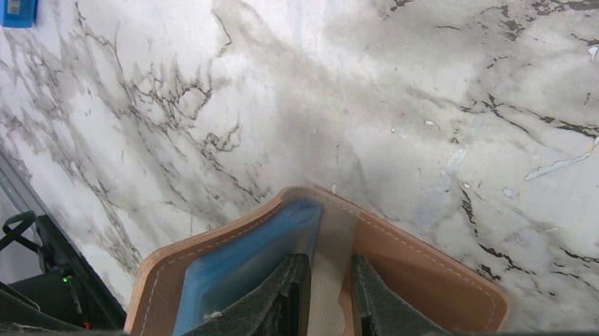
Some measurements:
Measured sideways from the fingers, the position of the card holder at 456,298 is 4.2 cm to the right.
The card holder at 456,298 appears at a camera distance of 13.2 cm.
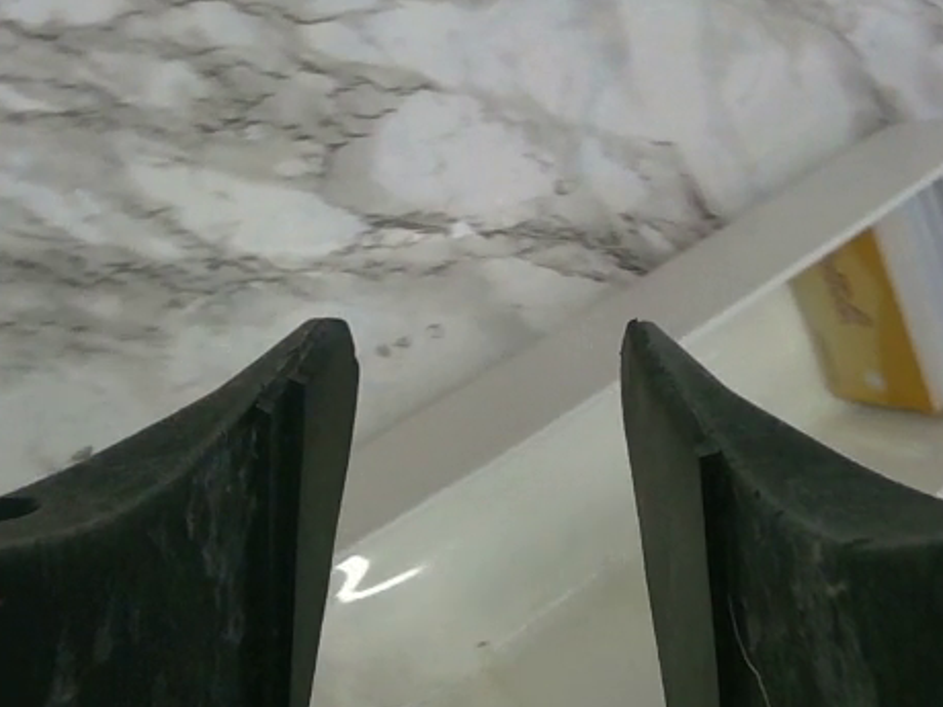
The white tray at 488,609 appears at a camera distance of 32.2 cm.
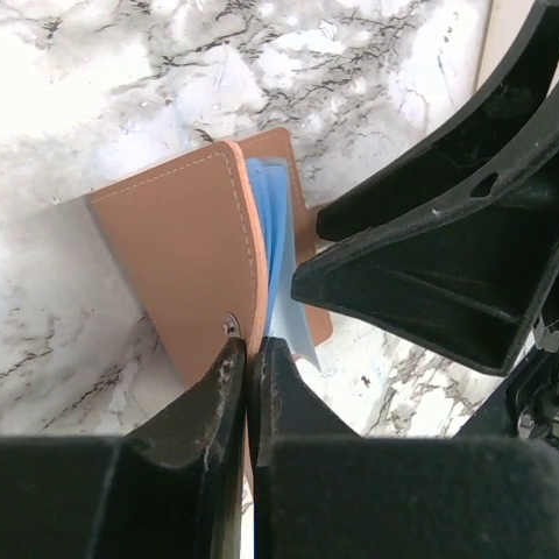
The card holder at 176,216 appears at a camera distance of 13.9 cm.
